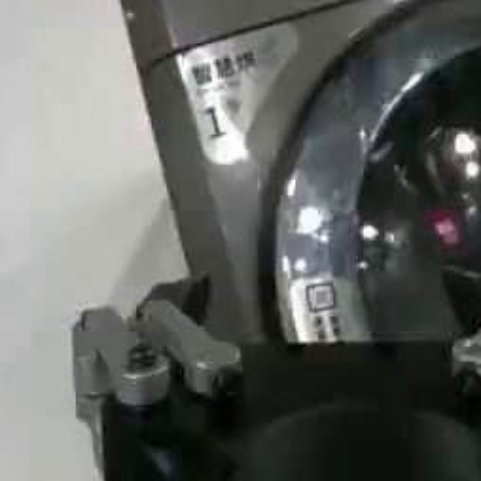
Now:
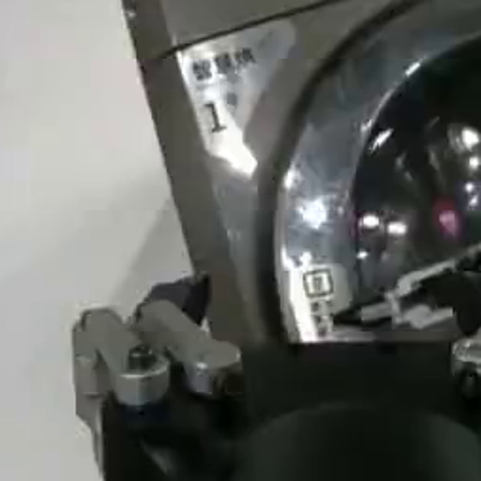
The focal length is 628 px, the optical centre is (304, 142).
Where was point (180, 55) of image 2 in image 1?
[180, 59]
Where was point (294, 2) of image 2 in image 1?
[298, 5]
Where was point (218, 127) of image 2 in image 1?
[218, 133]
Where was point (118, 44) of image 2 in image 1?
[115, 45]
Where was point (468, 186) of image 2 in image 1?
[465, 195]
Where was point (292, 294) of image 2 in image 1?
[295, 308]
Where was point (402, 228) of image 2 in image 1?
[403, 238]
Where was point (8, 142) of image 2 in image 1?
[3, 142]
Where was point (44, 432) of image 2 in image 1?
[36, 436]
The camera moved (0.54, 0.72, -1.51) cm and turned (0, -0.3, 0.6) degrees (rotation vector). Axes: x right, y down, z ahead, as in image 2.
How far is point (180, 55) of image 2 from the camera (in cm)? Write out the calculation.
Match in image 1: (180, 59)
Lens distortion: small
With the camera's turn undone = (180, 59) rotated by (0, 0.3, -0.6) degrees = (183, 60)
Shift in y = 60 − 55 = 5 px, too small to triangulate
Depth ≈ 66.9 cm
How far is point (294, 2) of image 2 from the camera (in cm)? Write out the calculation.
Match in image 1: (298, 5)
Lens distortion: small
With the camera's turn undone = (298, 5) rotated by (0, 0.3, -0.6) degrees = (300, 5)
Shift in x = 300 − 294 = 6 px, too small to triangulate
Depth ≈ 68.1 cm
